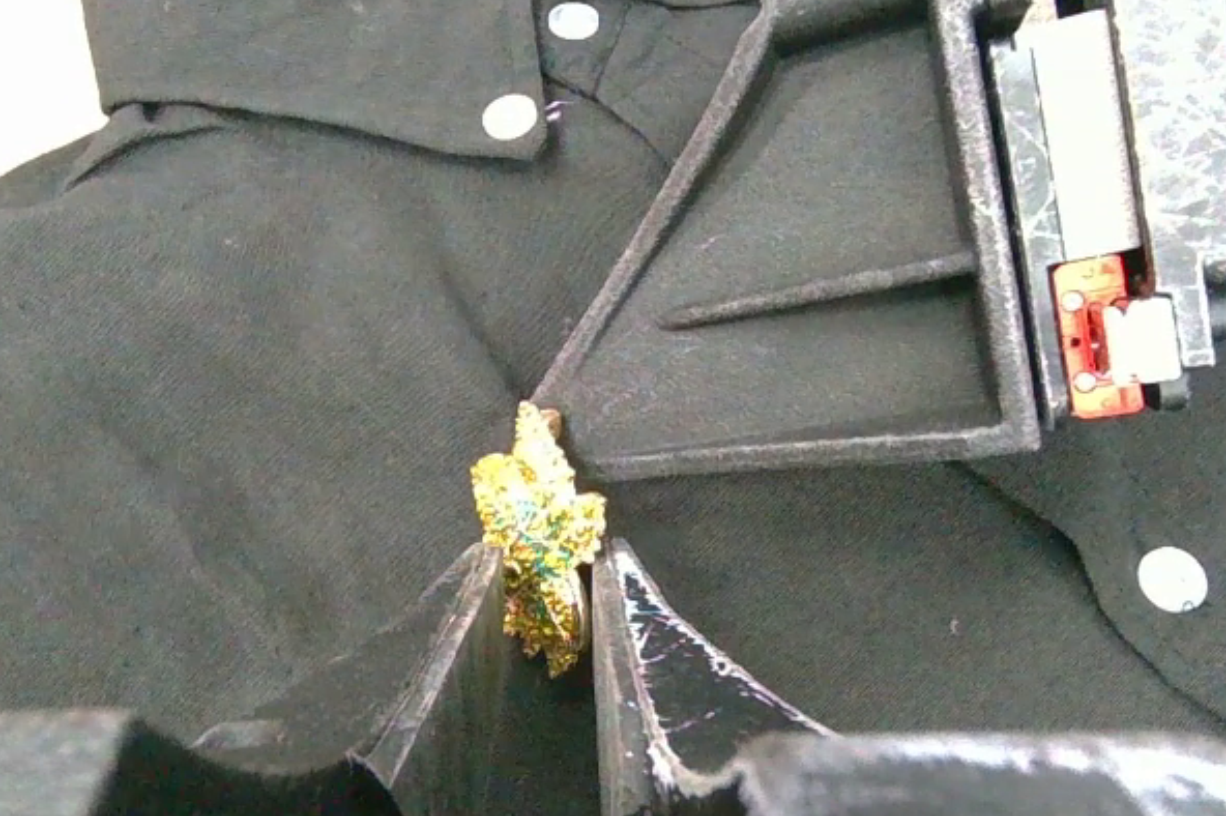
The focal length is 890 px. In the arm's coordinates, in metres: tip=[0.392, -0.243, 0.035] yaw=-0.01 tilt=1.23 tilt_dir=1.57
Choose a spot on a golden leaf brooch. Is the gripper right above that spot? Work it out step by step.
Golden leaf brooch: at (539, 529)
Spot straight below the gripper: (548, 561)
Gap right in the picture ≈ -0.001 m
Gap up in the picture ≈ 0.003 m
Picture right, in the arm's axes = (cos(yaw), sin(yaw)) = (cos(-0.01), sin(-0.01)) = (1.000, -0.010)
Picture up, in the arm's axes = (-sin(yaw), cos(yaw)) = (0.010, 1.000)
Move = gap right × picture right + gap up × picture up = -0.001 × (1.000, -0.010) + 0.003 × (0.010, 1.000) = (-0.001, 0.003) m
New position = tip + move = (0.392, -0.243) + (-0.001, 0.003) = (0.391, -0.240) m
Length of the move = √((-0.001)² + 0.003²) = 0.003 m
Lined up (within 0.02 m)? 0.003 < 0.02, so yes
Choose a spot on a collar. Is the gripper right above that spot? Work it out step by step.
Collar: at (305, 40)
Spot straight below the gripper: (548, 561)
Gap right in the picture ≈ -0.057 m
Gap up in the picture ≈ 0.117 m
Picture right, in the arm's axes = (cos(yaw), sin(yaw)) = (cos(-0.01), sin(-0.01)) = (1.000, -0.010)
Picture up, in the arm's axes = (-sin(yaw), cos(yaw)) = (0.010, 1.000)
Move = gap right × picture right + gap up × picture up = -0.057 × (1.000, -0.010) + 0.117 × (0.010, 1.000) = (-0.056, 0.118) m
New position = tip + move = (0.392, -0.243) + (-0.056, 0.118) = (0.336, -0.125) m
Length of the move = √((-0.056)² + 0.118²) = 0.131 m
Lined up (within 0.02 m)? 0.131 ≥ 0.02, so no
